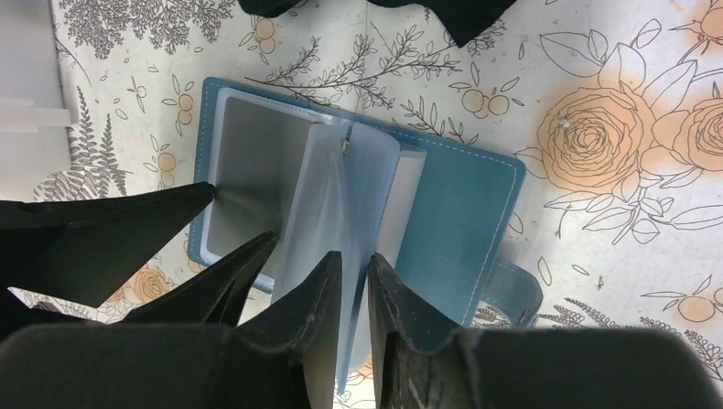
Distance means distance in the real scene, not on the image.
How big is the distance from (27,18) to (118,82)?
0.060 m

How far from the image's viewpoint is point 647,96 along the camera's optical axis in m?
0.148

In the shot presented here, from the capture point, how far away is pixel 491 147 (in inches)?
6.61

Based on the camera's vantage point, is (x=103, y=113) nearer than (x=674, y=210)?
No

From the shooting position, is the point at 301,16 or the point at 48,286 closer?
the point at 48,286

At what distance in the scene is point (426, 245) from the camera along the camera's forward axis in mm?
182

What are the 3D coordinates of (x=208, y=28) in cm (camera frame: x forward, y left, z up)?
(20.2, 7.8, 9.0)

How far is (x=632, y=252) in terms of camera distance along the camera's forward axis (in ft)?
0.516

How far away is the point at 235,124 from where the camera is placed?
201 mm

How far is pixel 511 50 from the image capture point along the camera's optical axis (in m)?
0.160

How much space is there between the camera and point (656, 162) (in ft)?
0.492

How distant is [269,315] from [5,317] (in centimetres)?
9.3

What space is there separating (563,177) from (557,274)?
0.041 meters

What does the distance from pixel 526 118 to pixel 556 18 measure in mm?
38

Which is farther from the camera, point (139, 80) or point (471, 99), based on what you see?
point (139, 80)

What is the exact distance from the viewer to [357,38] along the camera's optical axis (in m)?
0.179

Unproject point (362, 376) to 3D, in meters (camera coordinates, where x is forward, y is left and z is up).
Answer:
(0.206, -0.001, -0.091)
